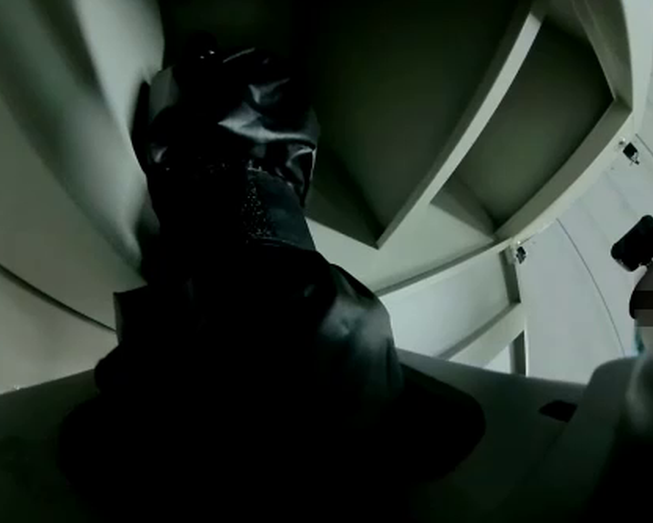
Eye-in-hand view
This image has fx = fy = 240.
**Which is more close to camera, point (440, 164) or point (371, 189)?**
point (440, 164)

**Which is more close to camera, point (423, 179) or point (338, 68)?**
point (423, 179)

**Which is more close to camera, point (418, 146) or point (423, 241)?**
point (418, 146)

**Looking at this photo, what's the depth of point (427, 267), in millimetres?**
289 millimetres

